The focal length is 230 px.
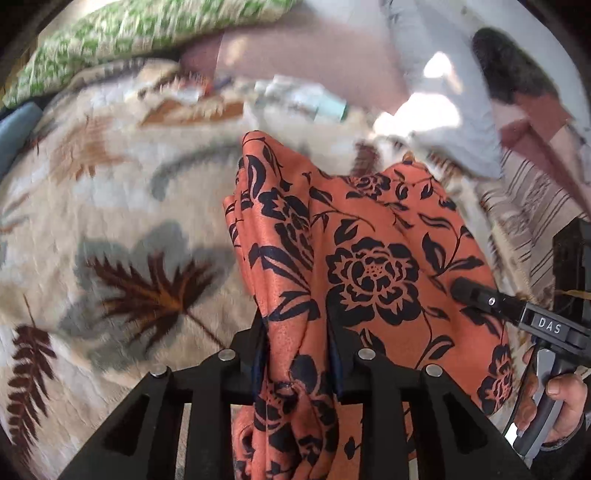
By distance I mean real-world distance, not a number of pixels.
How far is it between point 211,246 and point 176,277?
1.56 inches

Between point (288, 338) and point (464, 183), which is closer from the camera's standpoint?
point (288, 338)

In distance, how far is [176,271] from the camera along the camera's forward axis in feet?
0.52

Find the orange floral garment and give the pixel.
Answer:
[369,258]

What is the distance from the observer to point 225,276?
17.2 centimetres

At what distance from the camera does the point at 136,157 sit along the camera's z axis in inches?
7.62

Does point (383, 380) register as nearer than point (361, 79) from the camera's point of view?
Yes

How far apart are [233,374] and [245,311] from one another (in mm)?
96

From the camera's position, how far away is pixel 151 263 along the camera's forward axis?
0.15m

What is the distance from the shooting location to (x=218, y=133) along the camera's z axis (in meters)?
0.25

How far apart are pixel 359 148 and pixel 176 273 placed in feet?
1.06

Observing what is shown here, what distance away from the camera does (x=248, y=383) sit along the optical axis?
68 mm

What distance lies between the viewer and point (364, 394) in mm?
65

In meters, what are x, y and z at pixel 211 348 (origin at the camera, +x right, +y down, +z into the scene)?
(-0.059, 0.066, 0.143)

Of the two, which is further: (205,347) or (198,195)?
(198,195)

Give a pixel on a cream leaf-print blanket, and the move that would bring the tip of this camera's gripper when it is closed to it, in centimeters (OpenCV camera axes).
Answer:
(110,229), offset (-16.4, -5.7, 2.1)

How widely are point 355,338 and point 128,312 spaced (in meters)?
0.15

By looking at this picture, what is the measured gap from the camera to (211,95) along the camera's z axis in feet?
0.96

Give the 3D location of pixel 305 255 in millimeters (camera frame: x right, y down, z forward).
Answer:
(6, 1, 119)
